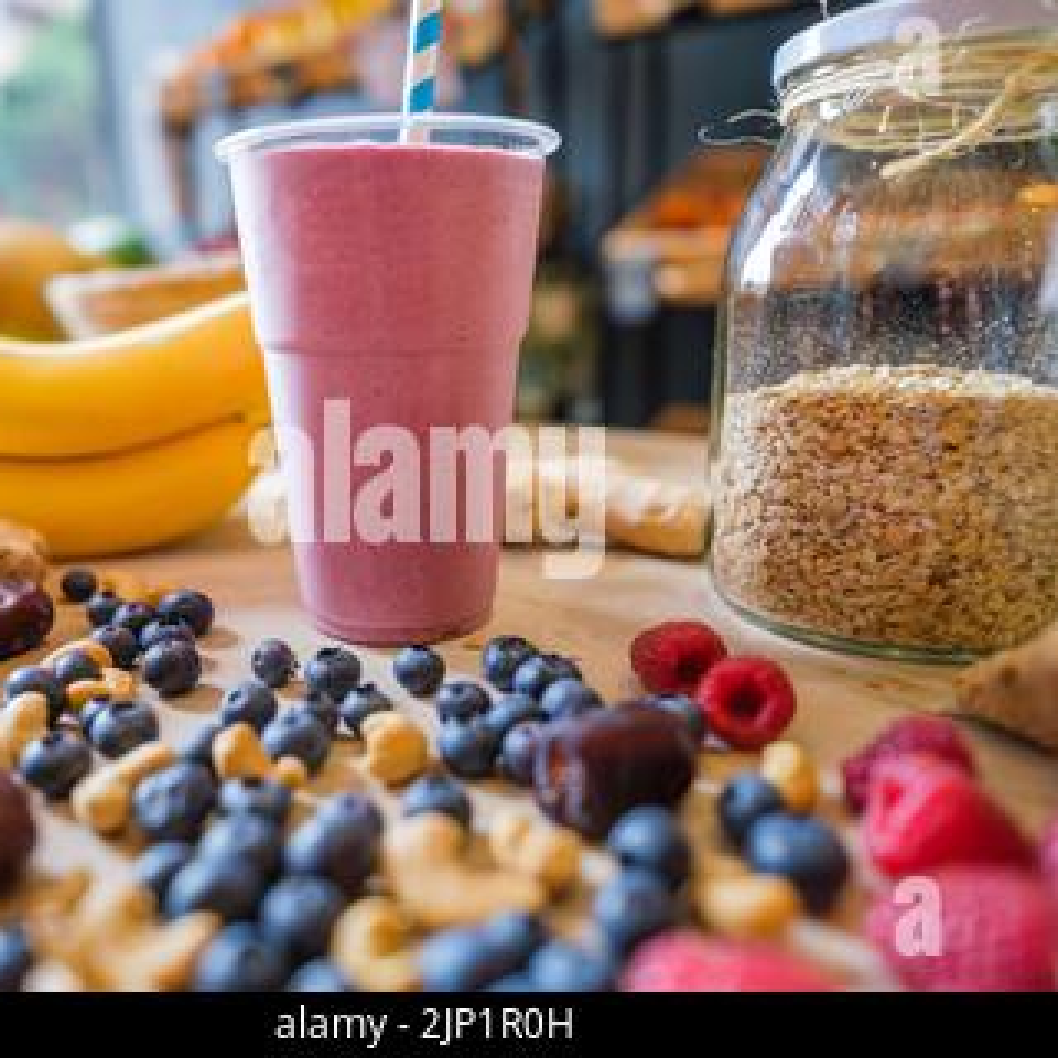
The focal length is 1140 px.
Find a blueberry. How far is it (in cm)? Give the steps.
Location: (801, 857)
Edges: (752, 824), (841, 887)
Apparent size = sqrt((841 - 752)^2 + (887 - 824)^2) = 109 px
Real size ≈ 1.7 cm
Depth = focal length * real size / apparent size = 1140 * 1.7 / 109 = 17.8 cm
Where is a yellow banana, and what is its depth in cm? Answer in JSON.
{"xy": [28, 371], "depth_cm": 32.9}
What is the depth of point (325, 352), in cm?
26.2
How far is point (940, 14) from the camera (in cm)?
23.4
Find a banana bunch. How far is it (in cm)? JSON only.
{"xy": [8, 411], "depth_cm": 32.5}
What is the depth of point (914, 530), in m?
0.254
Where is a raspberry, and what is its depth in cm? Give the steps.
Location: (719, 967)
Edges: (629, 963), (834, 983)
Apparent size = sqrt((834 - 629)^2 + (983 - 963)^2) = 206 px
Real size ≈ 2.9 cm
Depth = focal length * real size / apparent size = 1140 * 2.9 / 206 = 16.0 cm
